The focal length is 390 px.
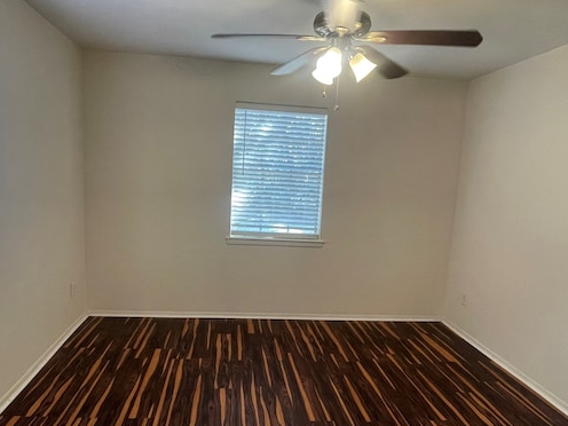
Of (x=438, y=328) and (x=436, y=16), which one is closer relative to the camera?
(x=436, y=16)

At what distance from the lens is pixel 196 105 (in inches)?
139

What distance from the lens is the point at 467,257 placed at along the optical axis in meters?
3.77

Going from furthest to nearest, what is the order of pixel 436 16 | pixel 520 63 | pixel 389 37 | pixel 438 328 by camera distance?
pixel 438 328, pixel 520 63, pixel 436 16, pixel 389 37

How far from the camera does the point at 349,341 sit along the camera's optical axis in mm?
3453

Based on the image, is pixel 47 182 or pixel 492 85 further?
pixel 492 85

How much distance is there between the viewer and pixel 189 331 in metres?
3.43

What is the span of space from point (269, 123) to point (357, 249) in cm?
149

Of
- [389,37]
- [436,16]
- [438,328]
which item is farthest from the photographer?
[438,328]

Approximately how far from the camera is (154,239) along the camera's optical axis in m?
3.62

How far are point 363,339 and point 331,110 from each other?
2130 mm

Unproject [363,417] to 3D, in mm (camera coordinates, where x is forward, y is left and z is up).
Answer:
(2362, -488, -1260)

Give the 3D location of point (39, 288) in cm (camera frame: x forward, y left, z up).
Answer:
(266, 173, -53)

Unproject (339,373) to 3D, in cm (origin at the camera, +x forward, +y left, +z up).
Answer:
(288, -41, -120)

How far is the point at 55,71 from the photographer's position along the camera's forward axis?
2884mm

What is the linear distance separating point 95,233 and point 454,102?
11.8ft

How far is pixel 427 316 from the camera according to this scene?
4.10 m

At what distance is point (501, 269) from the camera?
3.30 metres

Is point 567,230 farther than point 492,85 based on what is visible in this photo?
No

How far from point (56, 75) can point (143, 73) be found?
2.43ft

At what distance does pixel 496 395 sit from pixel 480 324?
2.81 feet

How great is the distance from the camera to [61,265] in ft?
9.96

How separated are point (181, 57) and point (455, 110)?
2.60 m
